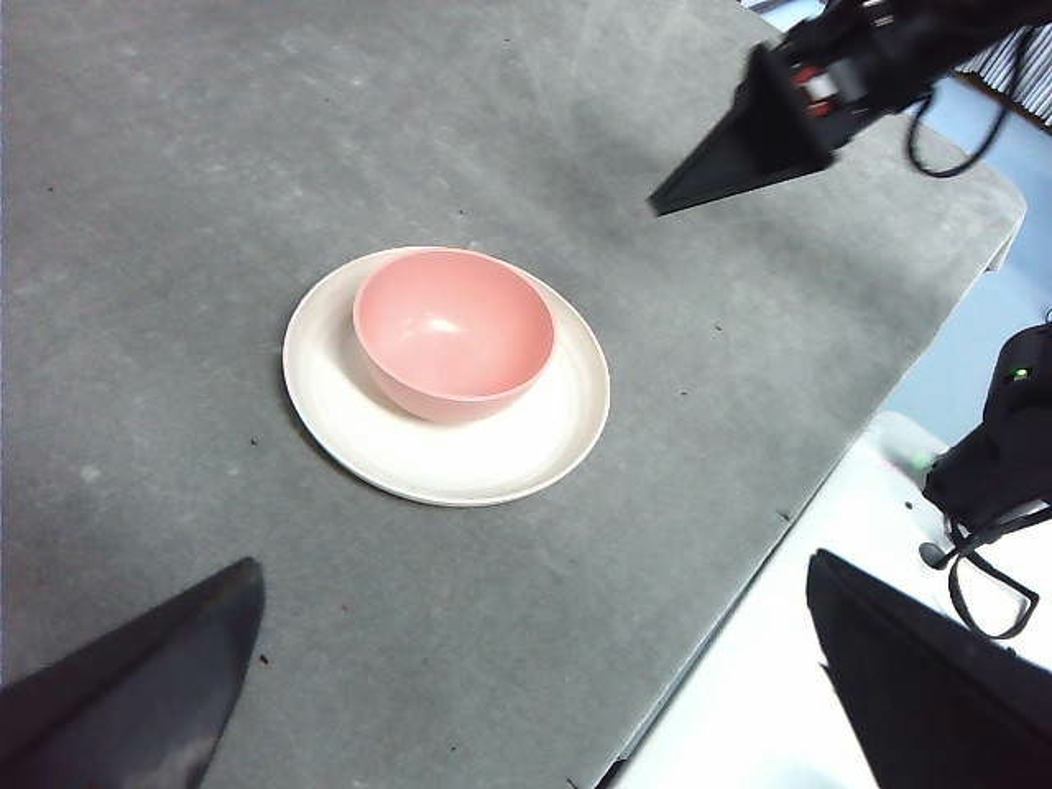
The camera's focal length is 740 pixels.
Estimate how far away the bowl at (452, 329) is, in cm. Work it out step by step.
True size ~ 11.4 cm
Edges: (414, 250), (494, 411)
Size in the image = sqrt((494 - 414)**2 + (411 - 250)**2) = 180 px
Depth = focal length * true size / size in the image = 740 * 11.4 / 180 = 46.9 cm
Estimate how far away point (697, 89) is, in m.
0.791
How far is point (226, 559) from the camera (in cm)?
37.7
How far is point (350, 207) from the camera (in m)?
0.555
